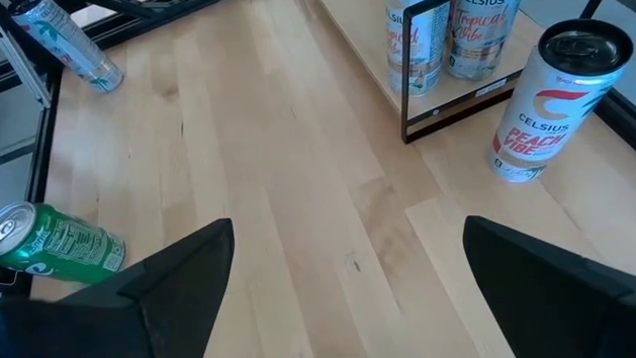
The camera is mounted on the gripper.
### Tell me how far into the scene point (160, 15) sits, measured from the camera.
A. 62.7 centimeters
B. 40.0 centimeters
A

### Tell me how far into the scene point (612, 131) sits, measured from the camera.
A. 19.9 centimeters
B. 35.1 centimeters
B

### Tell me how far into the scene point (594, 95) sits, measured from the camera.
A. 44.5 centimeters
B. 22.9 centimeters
B

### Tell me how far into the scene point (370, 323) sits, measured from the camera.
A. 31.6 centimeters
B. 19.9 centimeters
A

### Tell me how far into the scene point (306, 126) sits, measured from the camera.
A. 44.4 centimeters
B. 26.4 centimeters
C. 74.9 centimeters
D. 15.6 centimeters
A

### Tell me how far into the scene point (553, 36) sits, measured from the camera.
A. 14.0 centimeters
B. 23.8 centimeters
B

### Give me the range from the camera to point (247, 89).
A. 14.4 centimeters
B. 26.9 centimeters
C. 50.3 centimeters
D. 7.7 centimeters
C

